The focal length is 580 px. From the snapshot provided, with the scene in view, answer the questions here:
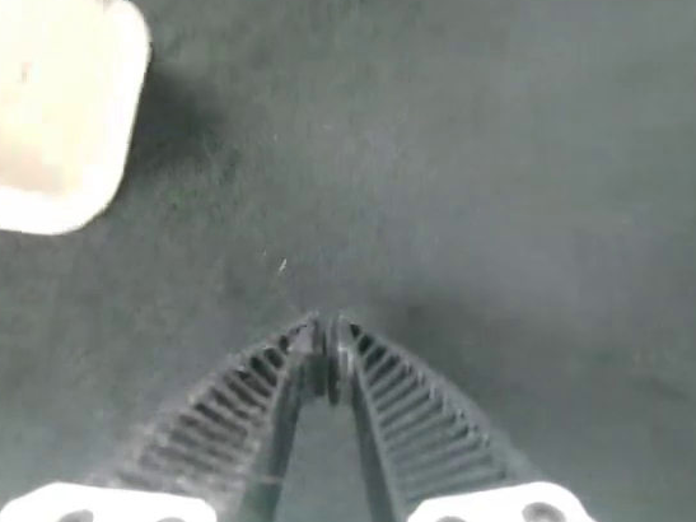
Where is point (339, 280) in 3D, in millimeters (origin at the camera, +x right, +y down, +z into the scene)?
(-3, 6, 163)

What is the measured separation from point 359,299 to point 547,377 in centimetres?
5.5

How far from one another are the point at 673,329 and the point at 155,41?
0.560ft

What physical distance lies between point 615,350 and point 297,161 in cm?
10.3

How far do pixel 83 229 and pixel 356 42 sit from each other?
97 millimetres

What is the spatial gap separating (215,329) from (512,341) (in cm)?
8.2

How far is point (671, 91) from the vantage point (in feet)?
0.542

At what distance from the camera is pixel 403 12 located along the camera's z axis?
6.78 inches

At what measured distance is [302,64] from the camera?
17.2 cm

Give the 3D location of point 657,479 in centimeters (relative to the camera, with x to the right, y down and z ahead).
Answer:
(8.1, 5.7, 15.3)

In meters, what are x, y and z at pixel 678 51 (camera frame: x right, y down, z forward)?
(0.097, -0.061, 0.166)

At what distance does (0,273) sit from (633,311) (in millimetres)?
178

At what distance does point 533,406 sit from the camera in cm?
15.6

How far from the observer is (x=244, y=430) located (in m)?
0.094

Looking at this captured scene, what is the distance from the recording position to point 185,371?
162 mm

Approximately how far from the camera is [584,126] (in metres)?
0.165

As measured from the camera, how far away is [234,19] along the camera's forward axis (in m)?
0.175

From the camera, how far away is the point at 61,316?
0.544 feet
